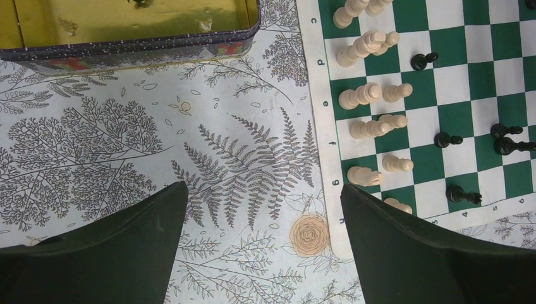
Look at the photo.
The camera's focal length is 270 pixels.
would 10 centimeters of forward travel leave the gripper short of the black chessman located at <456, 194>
No
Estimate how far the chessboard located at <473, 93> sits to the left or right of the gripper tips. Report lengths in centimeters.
right 21.2
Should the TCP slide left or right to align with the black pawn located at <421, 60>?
right
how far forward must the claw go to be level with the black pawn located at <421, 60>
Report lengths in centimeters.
15.2
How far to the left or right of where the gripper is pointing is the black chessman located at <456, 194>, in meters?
right 0.191
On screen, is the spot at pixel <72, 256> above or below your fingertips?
Below
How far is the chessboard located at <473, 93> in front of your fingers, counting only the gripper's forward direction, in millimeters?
145
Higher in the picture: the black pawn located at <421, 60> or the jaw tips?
The black pawn located at <421, 60>
